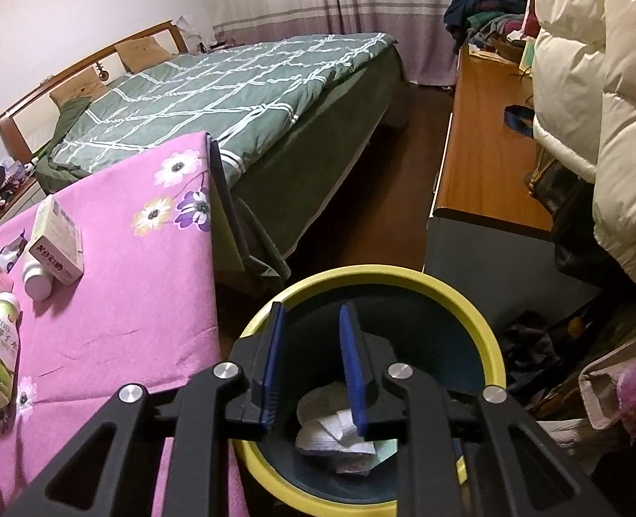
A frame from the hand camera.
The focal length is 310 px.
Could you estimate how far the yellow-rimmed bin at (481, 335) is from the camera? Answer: approximately 9 inches
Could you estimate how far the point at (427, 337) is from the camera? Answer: approximately 12 inches
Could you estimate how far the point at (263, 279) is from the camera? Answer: approximately 31 inches
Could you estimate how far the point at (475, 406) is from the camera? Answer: approximately 3 inches
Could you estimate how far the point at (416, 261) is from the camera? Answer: approximately 48 inches
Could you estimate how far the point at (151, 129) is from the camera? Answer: approximately 42 inches
